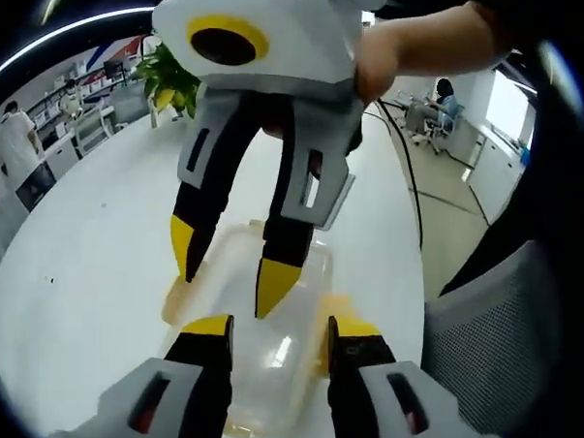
What's the z-distance of point (456, 241) from the camera (cm)?
Answer: 131.5
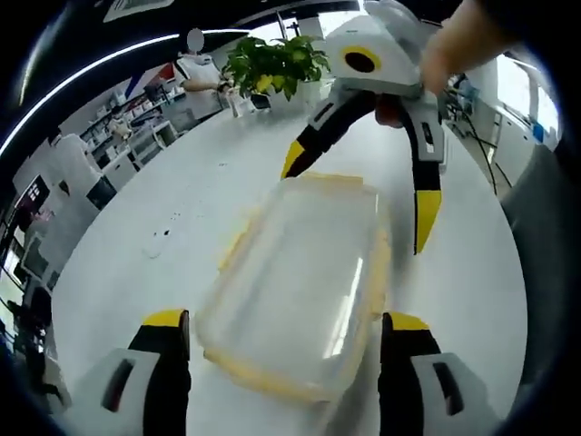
What's the z-distance of the round white table at (172, 209) from the camera (cm)?
Answer: 35.0
